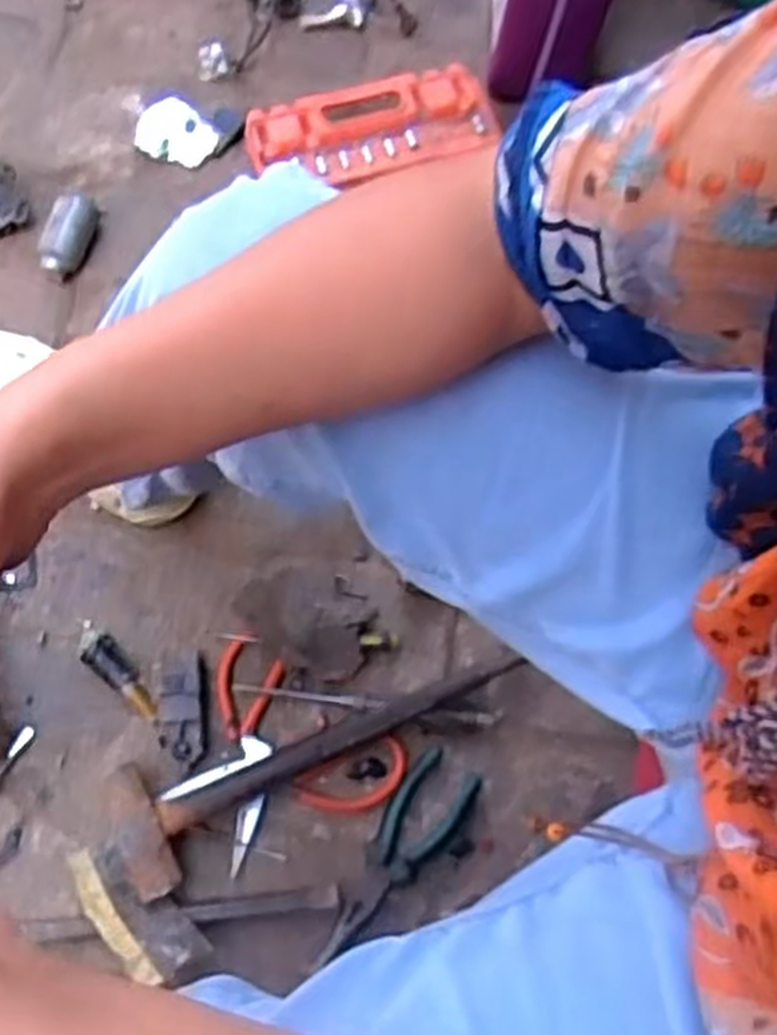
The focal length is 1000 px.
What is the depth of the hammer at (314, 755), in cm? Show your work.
Opposite edges: (153, 820), (508, 652)
Physical size across the line of sight ~ 31.6 cm
Size in the image = sqrt((508 - 153)**2 + (820 - 652)**2) = 393 px
Distance from the camera = focal length * physical size / size in the image = 1000 * 31.6 / 393 = 80.4 cm
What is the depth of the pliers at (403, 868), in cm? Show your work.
Opposite edges: (444, 758), (312, 969)
Physical size across the line of sight ~ 19.8 cm
Size in the image = sqrt((444 - 312)**2 + (969 - 758)**2) = 249 px
Distance from the camera = focal length * physical size / size in the image = 1000 * 19.8 / 249 = 79.5 cm
